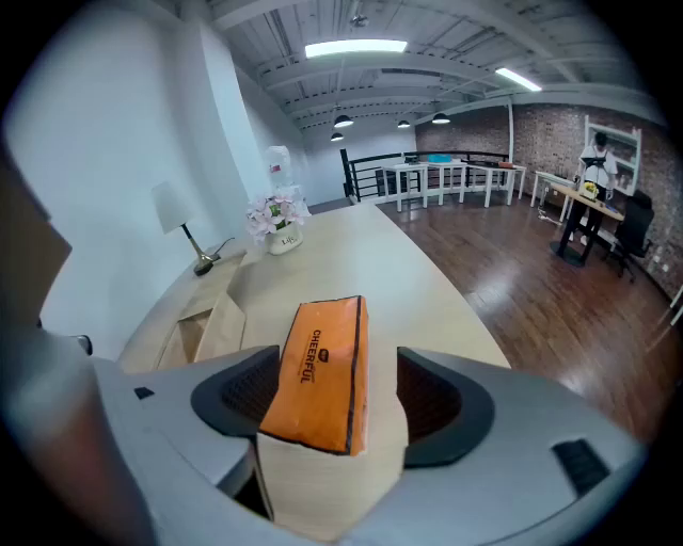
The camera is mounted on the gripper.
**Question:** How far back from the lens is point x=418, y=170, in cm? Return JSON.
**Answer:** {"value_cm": 231.8}

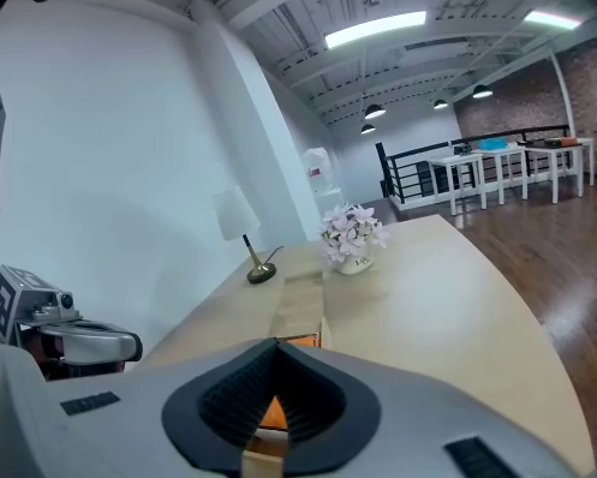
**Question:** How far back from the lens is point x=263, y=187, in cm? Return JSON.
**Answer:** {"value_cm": 125.4}

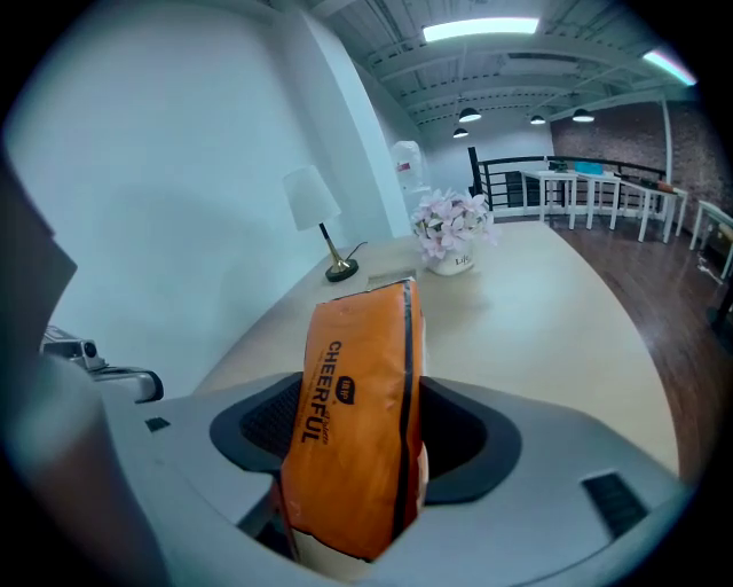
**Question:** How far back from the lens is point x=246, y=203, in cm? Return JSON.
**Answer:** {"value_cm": 55.1}

